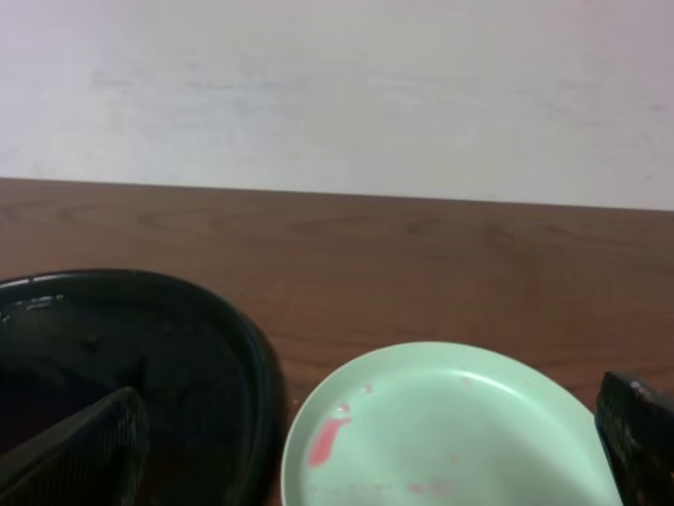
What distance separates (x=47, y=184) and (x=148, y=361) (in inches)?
18.26

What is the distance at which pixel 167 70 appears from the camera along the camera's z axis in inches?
22.61

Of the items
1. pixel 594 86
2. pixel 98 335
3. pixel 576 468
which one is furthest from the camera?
pixel 594 86

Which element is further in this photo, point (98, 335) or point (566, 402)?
point (98, 335)

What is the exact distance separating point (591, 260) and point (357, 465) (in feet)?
1.154

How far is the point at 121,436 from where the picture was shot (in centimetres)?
8.8

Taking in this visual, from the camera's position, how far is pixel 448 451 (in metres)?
0.276

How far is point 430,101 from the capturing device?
551mm

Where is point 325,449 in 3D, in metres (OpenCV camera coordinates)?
(-0.007, 0.119, 0.277)

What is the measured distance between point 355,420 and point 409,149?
0.386m

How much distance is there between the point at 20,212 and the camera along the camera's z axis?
0.593 metres

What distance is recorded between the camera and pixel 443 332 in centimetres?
38.0

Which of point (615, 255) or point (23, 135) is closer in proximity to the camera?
point (615, 255)

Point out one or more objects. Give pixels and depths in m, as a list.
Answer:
- pale mint-green plate (447, 430): 0.288 m

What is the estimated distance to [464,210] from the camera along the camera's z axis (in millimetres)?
585

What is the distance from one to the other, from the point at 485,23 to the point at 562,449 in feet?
1.459

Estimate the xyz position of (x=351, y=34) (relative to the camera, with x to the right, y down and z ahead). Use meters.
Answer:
(0.018, -0.253, 0.524)

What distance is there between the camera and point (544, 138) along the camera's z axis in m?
0.555
